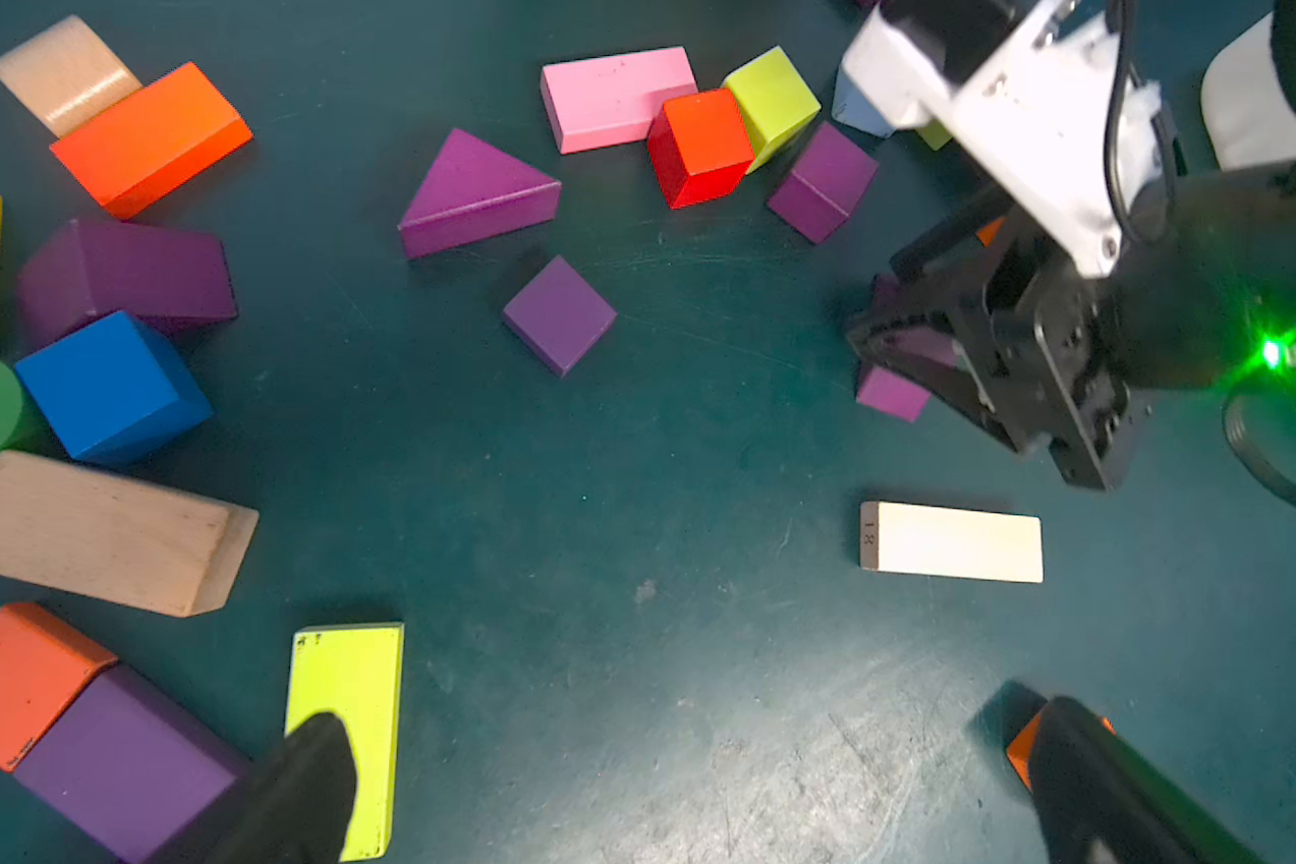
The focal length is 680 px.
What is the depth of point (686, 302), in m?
0.274
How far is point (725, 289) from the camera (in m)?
0.280
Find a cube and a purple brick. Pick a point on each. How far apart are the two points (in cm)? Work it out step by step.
Cube: pixel (696, 139), depth ≈ 25.6 cm
Purple brick: pixel (561, 318), depth ≈ 24.4 cm
Offset in the image plane ≈ 7.9 cm
Depth offset = 25.6 - 24.4 = 1.2 cm
Straight-line distance = √(offset in the image plane² + depth offset²) = √(7.9² + 1.2²) = 8.0 cm
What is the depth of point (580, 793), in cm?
22.8
